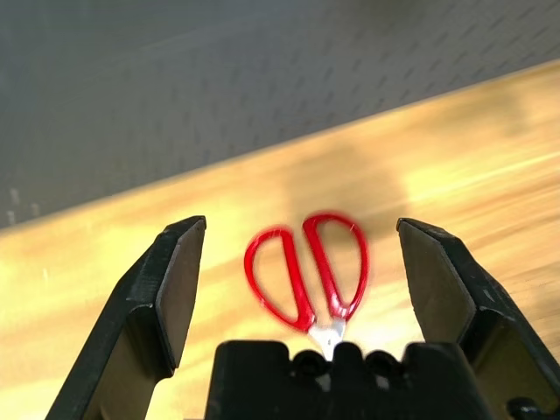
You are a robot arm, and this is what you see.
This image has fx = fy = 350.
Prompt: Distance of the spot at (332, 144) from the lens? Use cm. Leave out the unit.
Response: 31.5

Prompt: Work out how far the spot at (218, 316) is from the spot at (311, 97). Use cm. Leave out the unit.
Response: 18.7

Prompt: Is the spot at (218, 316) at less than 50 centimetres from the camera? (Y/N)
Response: Y

